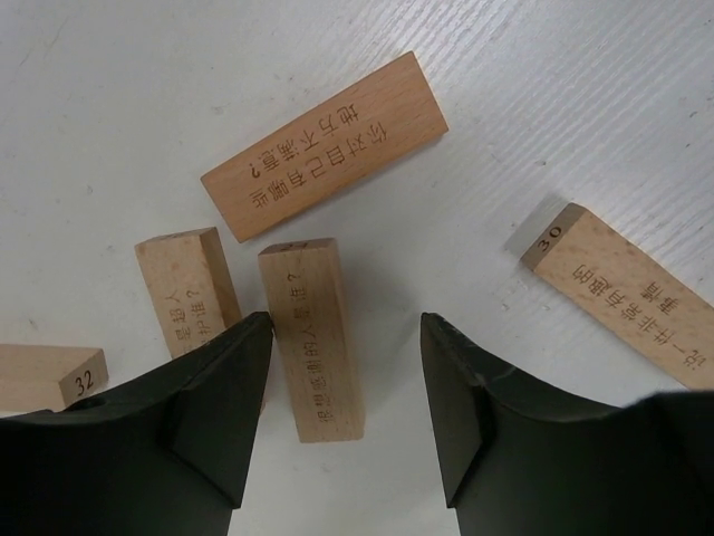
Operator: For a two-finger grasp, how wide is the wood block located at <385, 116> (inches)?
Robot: 0.9
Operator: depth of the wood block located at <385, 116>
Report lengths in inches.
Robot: 4.9
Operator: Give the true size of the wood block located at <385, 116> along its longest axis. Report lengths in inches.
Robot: 2.9
